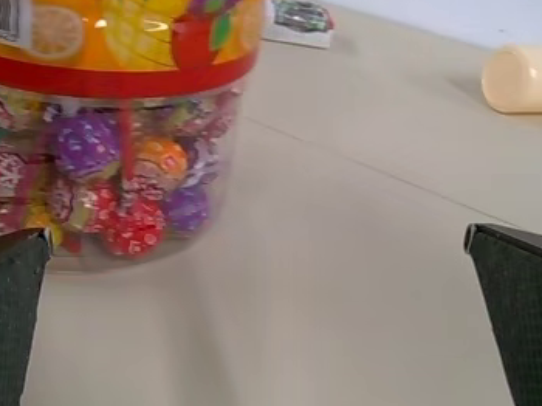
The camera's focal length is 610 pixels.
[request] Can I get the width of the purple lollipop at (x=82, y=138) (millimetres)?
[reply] 23 millimetres
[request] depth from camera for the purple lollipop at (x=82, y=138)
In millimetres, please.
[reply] 211 millimetres
